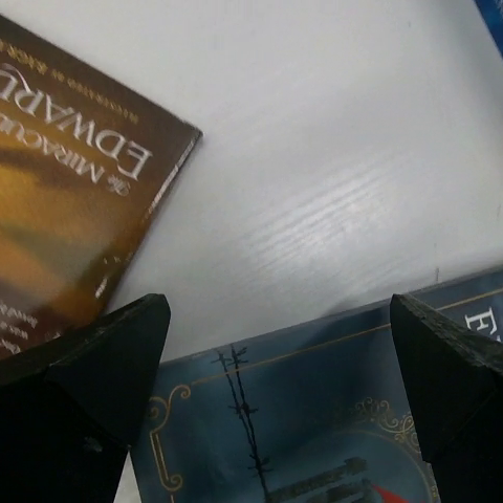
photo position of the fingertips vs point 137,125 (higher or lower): lower
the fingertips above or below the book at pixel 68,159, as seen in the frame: below
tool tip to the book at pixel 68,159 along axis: 3 centimeters
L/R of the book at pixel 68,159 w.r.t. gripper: left
